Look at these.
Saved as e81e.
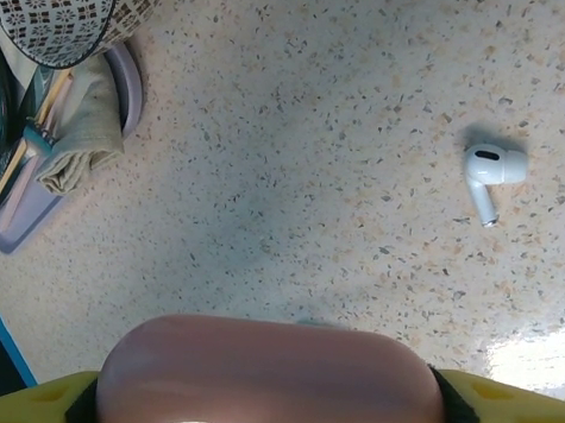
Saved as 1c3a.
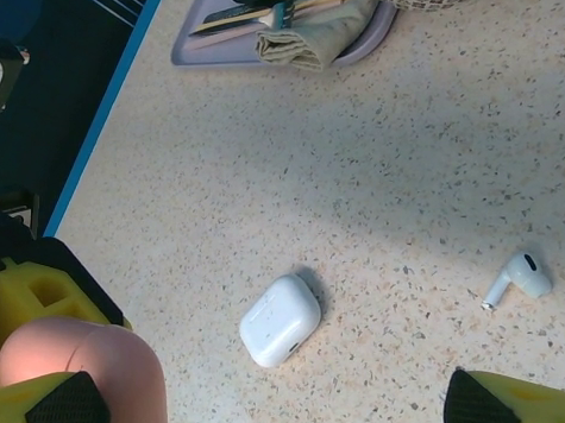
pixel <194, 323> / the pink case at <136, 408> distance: 293mm
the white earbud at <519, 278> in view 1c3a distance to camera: 222mm
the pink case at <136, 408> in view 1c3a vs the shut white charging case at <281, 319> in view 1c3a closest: the pink case
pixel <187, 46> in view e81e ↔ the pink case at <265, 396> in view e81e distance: 223mm
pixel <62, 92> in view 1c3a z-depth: 681mm
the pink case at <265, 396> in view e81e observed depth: 72mm
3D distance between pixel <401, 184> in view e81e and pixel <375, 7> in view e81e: 75mm
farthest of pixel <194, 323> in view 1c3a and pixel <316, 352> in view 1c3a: pixel <194, 323> in view 1c3a
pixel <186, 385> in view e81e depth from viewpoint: 72mm
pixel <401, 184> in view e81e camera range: 211mm
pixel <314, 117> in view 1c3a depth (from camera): 371mm
